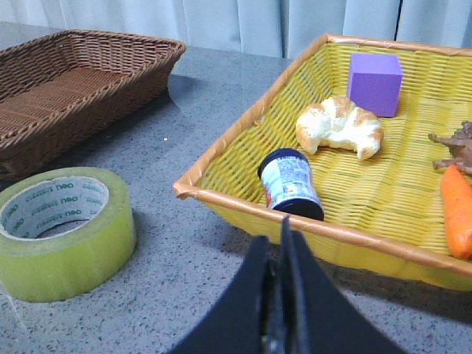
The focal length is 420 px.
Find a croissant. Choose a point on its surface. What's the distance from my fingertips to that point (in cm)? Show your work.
Where the fingertips would meet: pixel (281, 266), depth ≈ 11.7 cm
Croissant: pixel (335, 122), depth ≈ 46.6 cm
Forward = object depth - fingertip depth = 46.6 - 11.7 = 34.9 cm
Right of the fingertips ≈ 6.9 cm
Down from the fingertips ≈ -6.3 cm
Straight-line distance = √(forward² + right² + down²) = √(34.9² + 6.9² + (-6.3)²) = 36.1 cm
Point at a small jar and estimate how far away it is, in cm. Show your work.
Position in the image: (284, 171)
Opposite edges: (266, 194), (311, 181)
Size in the image = √((311 - 266)² + (194 - 181)²) = 47 px
True size ≈ 4.0 cm
Depth = focal length × true size / size in the image = 420 × 4.0 / 47 = 35.7 cm
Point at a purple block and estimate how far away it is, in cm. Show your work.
Position in the image: (374, 79)
Opposite edges: (348, 82), (400, 86)
Size in the image = √((400 - 348)² + (86 - 82)²) = 52 px
True size ≈ 6.3 cm
Depth = focal length × true size / size in the image = 420 × 6.3 / 52 = 50.9 cm
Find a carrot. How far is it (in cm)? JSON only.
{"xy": [468, 222], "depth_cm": 32.2}
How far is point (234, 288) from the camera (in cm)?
8.5
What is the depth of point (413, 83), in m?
0.582
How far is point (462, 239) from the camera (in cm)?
31.4
